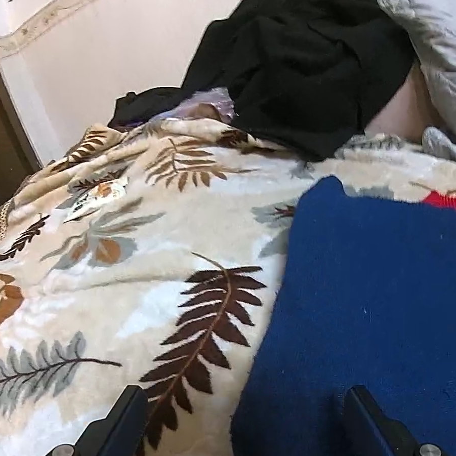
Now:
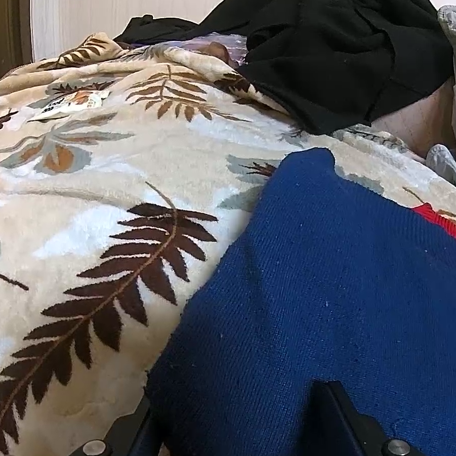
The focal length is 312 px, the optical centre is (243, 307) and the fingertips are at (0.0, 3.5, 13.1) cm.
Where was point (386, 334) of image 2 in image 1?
[418, 322]
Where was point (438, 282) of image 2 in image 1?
[455, 262]
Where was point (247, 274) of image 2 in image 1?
[296, 307]
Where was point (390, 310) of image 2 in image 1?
[417, 301]
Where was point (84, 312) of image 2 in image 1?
[175, 371]
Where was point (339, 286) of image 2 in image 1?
[373, 293]
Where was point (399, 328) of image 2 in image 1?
[428, 314]
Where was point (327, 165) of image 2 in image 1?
[337, 190]
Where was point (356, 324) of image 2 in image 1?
[393, 321]
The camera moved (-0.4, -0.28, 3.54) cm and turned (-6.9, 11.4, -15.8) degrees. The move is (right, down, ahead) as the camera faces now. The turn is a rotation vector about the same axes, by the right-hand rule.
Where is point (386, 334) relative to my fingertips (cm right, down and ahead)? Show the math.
In image 1: (418, 322)
Lens distortion: too large to triangulate
Estimated depth ~ 14.0 cm
Right of the camera ~ 7.0 cm
Down from the camera ~ 1.3 cm
From the fingertips = (right, down, depth) - fingertips = (7.0, 1.3, 14.0) - (0.0, 3.5, 13.1) = (7.0, -2.2, 0.9) cm
Between the fingers? no
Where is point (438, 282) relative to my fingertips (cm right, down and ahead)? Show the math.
In image 1: (455, 262)
Lens distortion: too large to triangulate
Estimated depth ~ 17.3 cm
Right of the camera ~ 12.6 cm
Down from the camera ~ -1.7 cm
From the fingertips = (right, down, depth) - fingertips = (12.6, -1.7, 17.3) - (0.0, 3.5, 13.1) = (12.6, -5.2, 4.2) cm
Between the fingers? no
